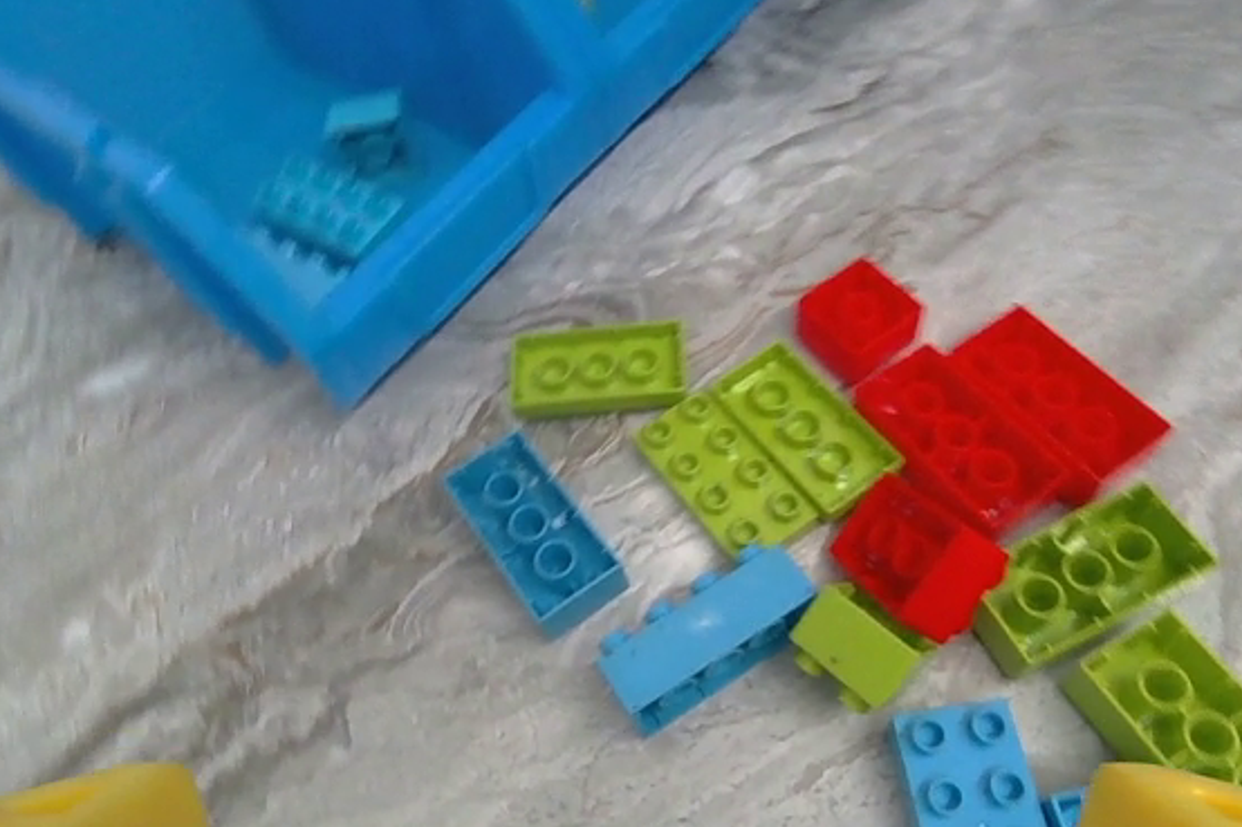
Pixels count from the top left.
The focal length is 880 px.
Measuring sideways from the green brick near [1119, 554], which edge of the frame, right or left, could a ruler reach only in the longest distance? -> Left
To spot the green brick near [1119, 554] near the beginning of an edge-to-edge sweep of the photo, should the sweep begin at the left or right edge? -> Right
